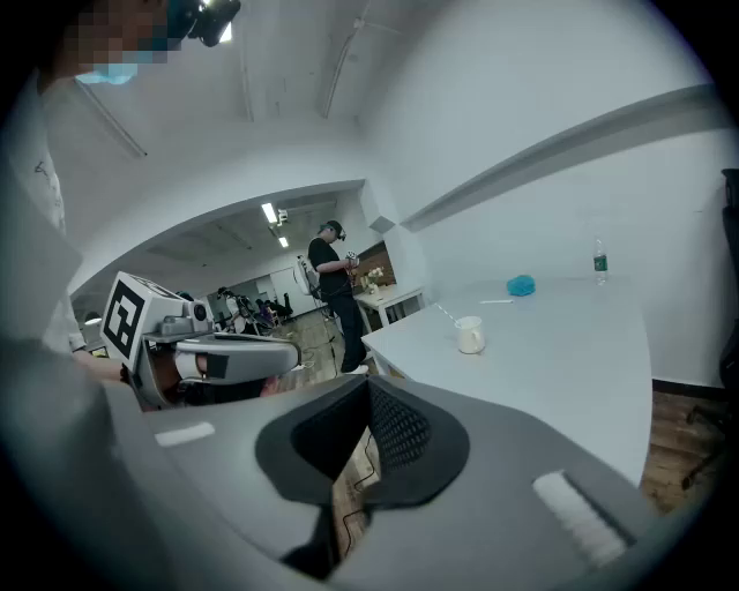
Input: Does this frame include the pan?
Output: nope
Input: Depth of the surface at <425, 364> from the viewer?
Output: It's about 0.512 meters away.
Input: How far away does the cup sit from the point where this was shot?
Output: Roughly 0.459 meters from the viewpoint.
